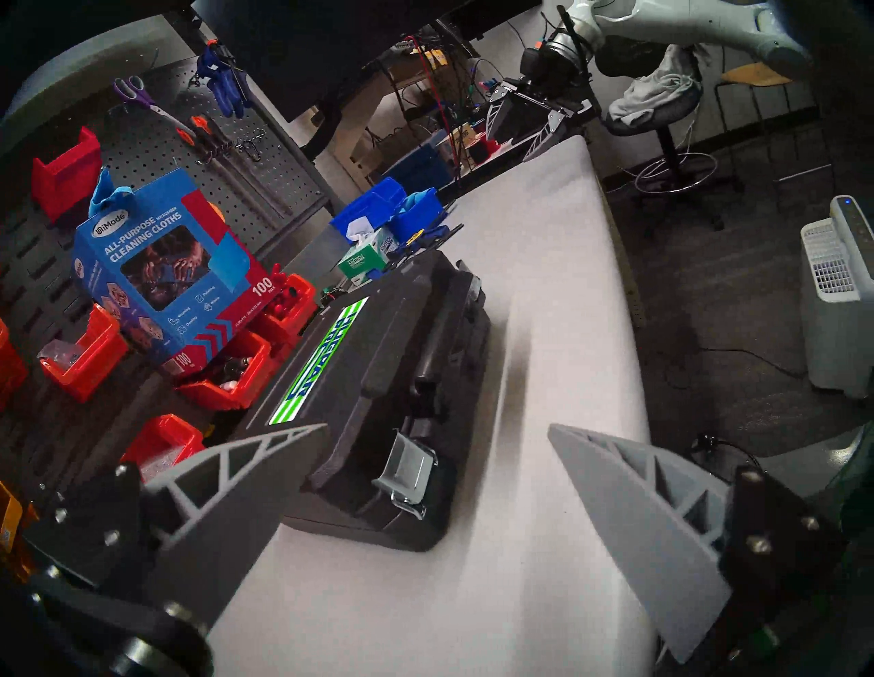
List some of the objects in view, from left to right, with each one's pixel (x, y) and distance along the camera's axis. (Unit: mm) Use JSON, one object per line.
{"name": "red plastic bin", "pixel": [160, 434], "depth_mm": 422}
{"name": "blue cleaning cloths box", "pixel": [161, 259], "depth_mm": 376}
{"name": "red plastic bin", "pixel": [206, 394], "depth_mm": 436}
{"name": "blue glove", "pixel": [231, 99], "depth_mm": 614}
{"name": "red plastic bin", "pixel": [283, 334], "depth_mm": 519}
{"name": "green tissue box", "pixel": [371, 253], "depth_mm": 785}
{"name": "blue plastic bin", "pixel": [379, 204], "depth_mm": 787}
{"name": "black plastic tool case", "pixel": [411, 361], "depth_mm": 244}
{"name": "blue plastic bin", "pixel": [418, 212], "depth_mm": 783}
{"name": "black stool", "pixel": [673, 178], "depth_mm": 1597}
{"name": "white cloth", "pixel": [674, 78], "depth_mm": 1184}

